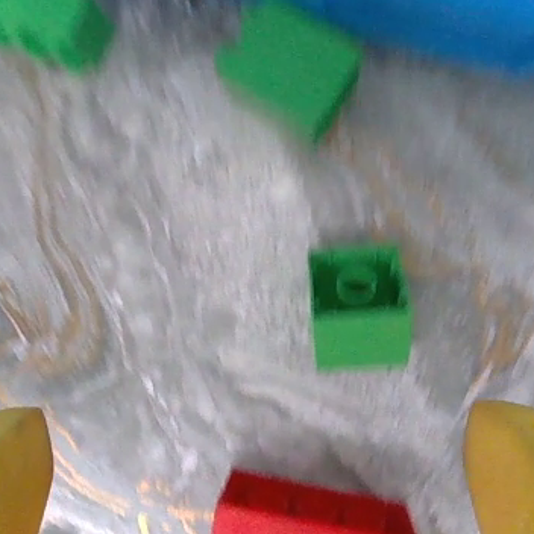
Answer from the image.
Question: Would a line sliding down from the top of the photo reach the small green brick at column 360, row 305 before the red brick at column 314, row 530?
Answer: yes

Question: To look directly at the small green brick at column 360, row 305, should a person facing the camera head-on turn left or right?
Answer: left

